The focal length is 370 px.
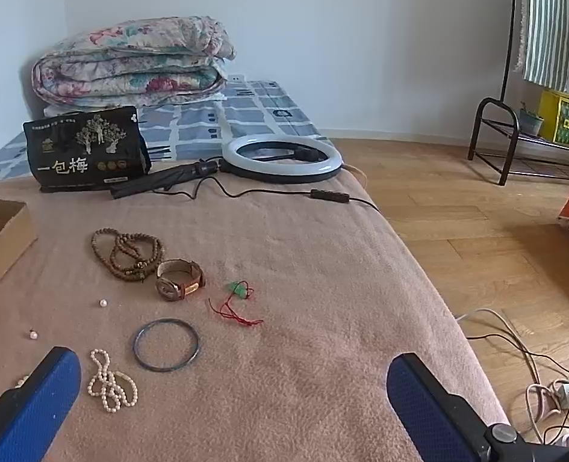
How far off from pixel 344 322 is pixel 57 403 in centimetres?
35.8

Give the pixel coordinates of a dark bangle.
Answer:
(166,345)

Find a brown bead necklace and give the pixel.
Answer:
(126, 252)

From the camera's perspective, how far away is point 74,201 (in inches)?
23.46

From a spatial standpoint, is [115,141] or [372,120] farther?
[372,120]

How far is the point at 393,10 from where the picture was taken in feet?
5.318

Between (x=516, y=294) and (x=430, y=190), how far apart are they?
25.70 inches

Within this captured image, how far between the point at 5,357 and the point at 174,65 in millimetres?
1135

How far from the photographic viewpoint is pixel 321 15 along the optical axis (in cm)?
159.4

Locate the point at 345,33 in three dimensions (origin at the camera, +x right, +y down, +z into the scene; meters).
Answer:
(0.334, -0.984, 1.663)

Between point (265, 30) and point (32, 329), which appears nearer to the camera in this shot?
point (32, 329)

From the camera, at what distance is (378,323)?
0.410 metres

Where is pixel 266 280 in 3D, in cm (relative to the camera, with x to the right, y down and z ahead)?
(-2.2, 6.1, 45.6)

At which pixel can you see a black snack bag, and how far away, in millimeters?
[87, 156], 602 millimeters

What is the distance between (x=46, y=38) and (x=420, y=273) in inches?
63.48

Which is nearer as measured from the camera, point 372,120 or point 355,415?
point 355,415

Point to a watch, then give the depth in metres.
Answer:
[178, 280], 0.443 metres

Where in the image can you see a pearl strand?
[111, 381]

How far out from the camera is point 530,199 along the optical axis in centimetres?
154.9

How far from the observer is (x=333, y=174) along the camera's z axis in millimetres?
736

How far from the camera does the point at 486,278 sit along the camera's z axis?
3.343 feet

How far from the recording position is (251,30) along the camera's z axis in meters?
1.581
